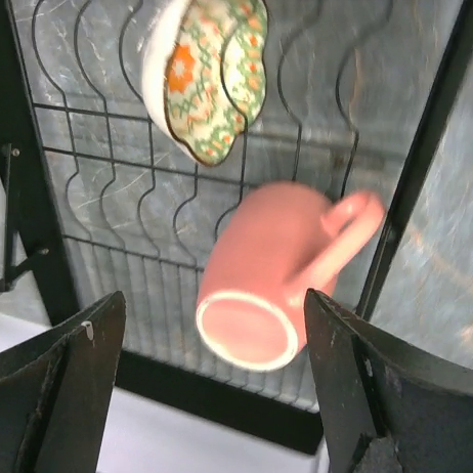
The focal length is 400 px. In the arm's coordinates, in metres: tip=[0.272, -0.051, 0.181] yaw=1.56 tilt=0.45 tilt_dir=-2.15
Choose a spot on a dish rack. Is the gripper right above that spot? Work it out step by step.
Dish rack: pixel (116, 212)
Spot straight below the gripper: (309, 136)
Gap right in the image ≈ -0.164 m
Gap up in the image ≈ -0.090 m
Image right, in the arm's axes = (cos(yaw), sin(yaw)) = (cos(1.56), sin(1.56)) = (0.011, 1.000)
Image up, in the arm's axes = (-sin(yaw), cos(yaw)) = (-1.000, 0.011)
Move = gap right × image right + gap up × image up = -0.164 × (0.011, 1.000) + (-0.090) × (-1.000, 0.011) = (0.088, -0.165) m
Goal = tip + move = (0.272, -0.051) + (0.088, -0.165) = (0.360, -0.216) m
Length of the move = √(0.088² + (-0.165)²) = 0.187 m
Lined up (within 0.02 m)? 0.187 ≥ 0.02, so no
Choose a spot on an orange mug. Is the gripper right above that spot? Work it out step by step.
Orange mug: pixel (287, 243)
Spot straight below the gripper: (309, 136)
Gap right in the image ≈ 0.009 m (as if seen from straight overhead; perspective puts the point's pixel left of the landing spot)
Gap up in the image ≈ -0.027 m
Image right, in the arm's axes = (cos(yaw), sin(yaw)) = (cos(1.56), sin(1.56)) = (0.011, 1.000)
Image up, in the arm's axes = (-sin(yaw), cos(yaw)) = (-1.000, 0.011)
Move = gap right × image right + gap up × image up = 0.009 × (0.011, 1.000) + (-0.027) × (-1.000, 0.011) = (0.027, 0.009) m
Goal = tip + move = (0.272, -0.051) + (0.027, 0.009) = (0.299, -0.042) m
Length of the move = √(0.027² + 0.009²) = 0.028 m
Lined up (within 0.02 m)? 0.028 ≥ 0.02, so no
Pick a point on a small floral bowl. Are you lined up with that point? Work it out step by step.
Small floral bowl: pixel (207, 43)
Spot straight below the gripper: (309, 136)
Gap right in the image ≈ -0.066 m
Gap up in the image ≈ 0.058 m
Image right, in the arm's axes = (cos(yaw), sin(yaw)) = (cos(1.56), sin(1.56)) = (0.011, 1.000)
Image up, in the arm's axes = (-sin(yaw), cos(yaw)) = (-1.000, 0.011)
Move = gap right × image right + gap up × image up = -0.066 × (0.011, 1.000) + 0.058 × (-1.000, 0.011) = (-0.059, -0.065) m
Goal = tip + move = (0.272, -0.051) + (-0.059, -0.065) = (0.213, -0.116) m
Length of the move = √((-0.059)² + (-0.065)²) = 0.088 m
Lined up (within 0.02 m)? 0.088 ≥ 0.02, so no
